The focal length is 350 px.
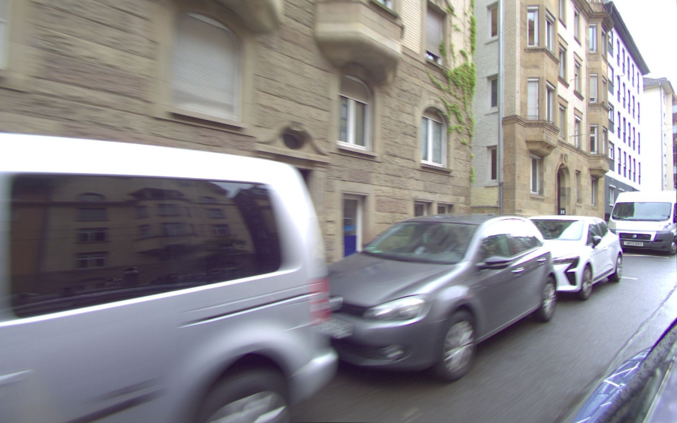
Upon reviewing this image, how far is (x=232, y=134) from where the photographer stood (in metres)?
6.67

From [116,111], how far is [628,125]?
1534 inches

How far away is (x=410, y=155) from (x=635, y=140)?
34.0m

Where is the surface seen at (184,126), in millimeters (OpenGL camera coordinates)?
(-2601, 1357, -6113)

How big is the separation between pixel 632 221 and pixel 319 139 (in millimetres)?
13165

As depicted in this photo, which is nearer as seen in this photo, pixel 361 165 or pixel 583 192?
pixel 361 165

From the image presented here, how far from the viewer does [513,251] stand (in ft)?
13.3

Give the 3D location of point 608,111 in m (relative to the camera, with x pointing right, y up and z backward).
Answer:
(18.44, 6.20, -23.50)

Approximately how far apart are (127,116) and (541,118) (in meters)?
16.5

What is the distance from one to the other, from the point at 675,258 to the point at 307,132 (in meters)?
13.0

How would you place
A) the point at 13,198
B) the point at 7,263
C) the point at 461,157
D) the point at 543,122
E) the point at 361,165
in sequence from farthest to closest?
the point at 543,122 → the point at 461,157 → the point at 361,165 → the point at 7,263 → the point at 13,198

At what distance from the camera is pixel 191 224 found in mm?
1723

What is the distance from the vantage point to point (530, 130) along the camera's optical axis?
52.4 ft

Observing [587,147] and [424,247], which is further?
[587,147]

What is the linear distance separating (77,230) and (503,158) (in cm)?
1681

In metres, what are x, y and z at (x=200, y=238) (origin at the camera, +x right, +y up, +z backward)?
(-1.25, -0.28, -3.27)

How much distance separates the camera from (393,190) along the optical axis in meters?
9.75

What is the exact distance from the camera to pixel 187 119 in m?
6.12

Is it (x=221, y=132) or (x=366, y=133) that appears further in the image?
(x=366, y=133)

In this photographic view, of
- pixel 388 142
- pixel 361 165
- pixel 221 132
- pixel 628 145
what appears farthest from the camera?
pixel 628 145

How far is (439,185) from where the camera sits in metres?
11.3

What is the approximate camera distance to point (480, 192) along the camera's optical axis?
16497 millimetres

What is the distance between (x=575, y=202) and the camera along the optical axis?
66.7 ft
